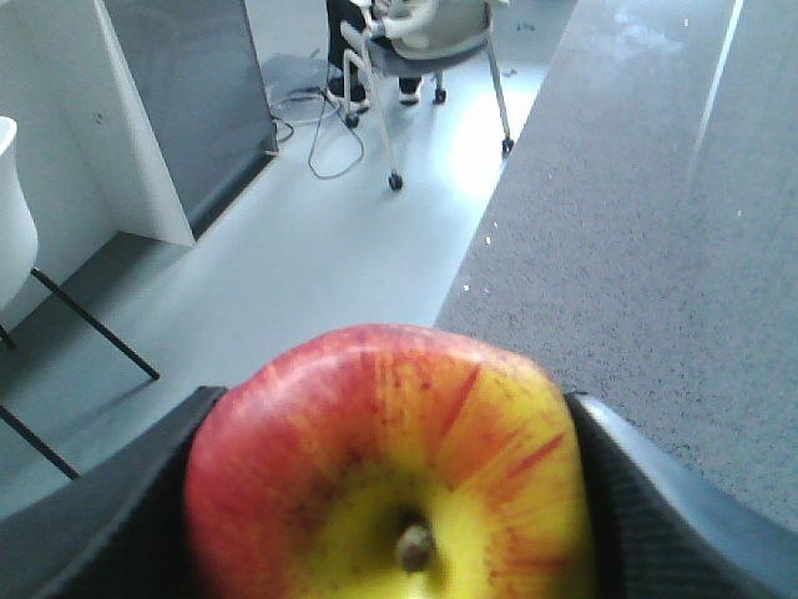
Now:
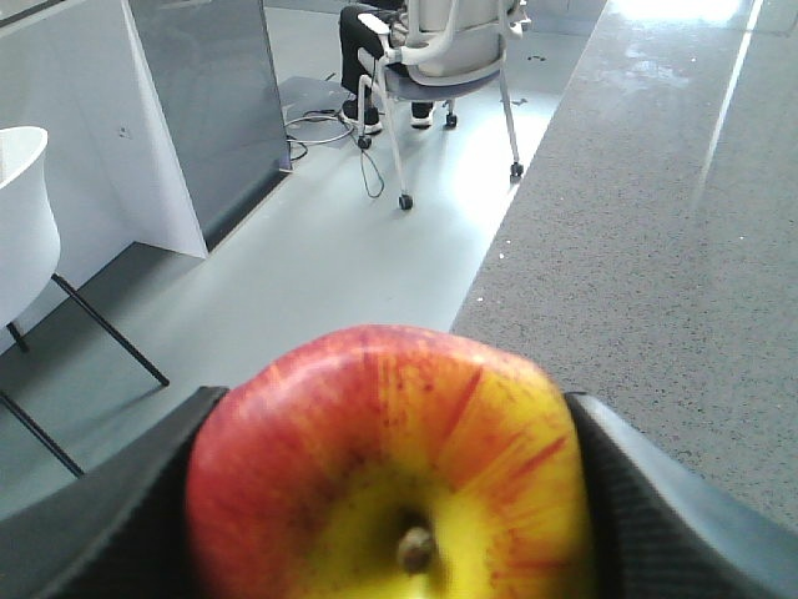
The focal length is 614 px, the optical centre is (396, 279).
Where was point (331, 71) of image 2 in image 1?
[315, 47]
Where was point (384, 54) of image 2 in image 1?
[367, 27]
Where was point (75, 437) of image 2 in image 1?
[65, 435]
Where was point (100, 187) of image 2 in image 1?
[80, 177]
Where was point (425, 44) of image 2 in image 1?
[409, 15]
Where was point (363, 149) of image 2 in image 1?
[350, 127]
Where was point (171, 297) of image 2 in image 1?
[159, 287]
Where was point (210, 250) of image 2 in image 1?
[196, 237]
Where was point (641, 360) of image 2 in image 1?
[636, 347]
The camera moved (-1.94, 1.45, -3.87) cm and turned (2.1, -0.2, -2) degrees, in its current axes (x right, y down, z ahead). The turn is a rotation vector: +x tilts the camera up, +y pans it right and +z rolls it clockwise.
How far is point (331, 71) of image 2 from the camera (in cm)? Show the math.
Match in image 1: (315, 47)
Lens distortion: small
With the camera's turn undone = (315, 47) rotated by (-2.1, 0.2, 2) degrees = (326, 70)
Disparity in x = 326 - 331 = -5 px, too small to triangulate
Depth by eye: about 345.4 cm
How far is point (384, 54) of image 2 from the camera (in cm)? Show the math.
Match in image 1: (367, 27)
Lens distortion: small
With the camera's turn undone = (367, 27) rotated by (-2.1, 0.2, 2) degrees = (378, 52)
Disparity in x = 378 - 384 = -6 px, too small to triangulate
Depth by eye: about 215.2 cm
